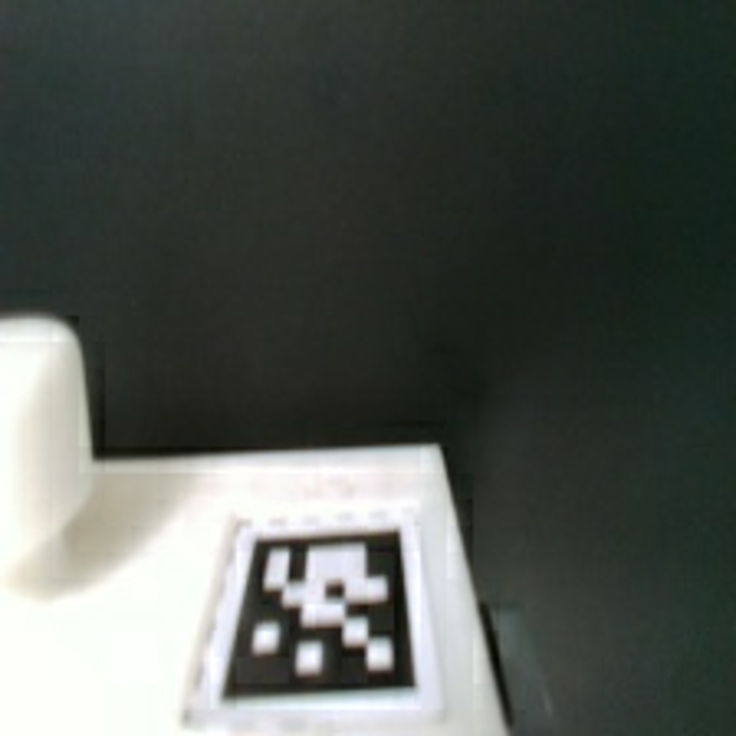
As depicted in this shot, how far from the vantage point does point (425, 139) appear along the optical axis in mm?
92

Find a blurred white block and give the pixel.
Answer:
(34, 461)

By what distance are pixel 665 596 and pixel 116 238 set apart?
4.49 inches

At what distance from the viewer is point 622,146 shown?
0.094 meters

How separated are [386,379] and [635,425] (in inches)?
1.94

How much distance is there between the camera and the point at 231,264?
0.094 metres

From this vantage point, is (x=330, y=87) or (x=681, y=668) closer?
(x=330, y=87)

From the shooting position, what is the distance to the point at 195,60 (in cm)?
8.9

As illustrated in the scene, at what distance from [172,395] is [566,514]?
0.255 feet

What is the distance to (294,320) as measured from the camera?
9.6cm

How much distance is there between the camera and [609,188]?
9.5 centimetres

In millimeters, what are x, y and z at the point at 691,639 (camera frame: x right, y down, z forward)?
(67, 33, 110)

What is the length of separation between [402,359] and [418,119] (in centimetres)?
2.5

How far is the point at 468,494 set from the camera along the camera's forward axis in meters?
0.102

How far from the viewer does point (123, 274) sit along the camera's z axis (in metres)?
0.093

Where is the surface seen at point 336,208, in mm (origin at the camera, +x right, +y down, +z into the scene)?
(-7, -16, 93)
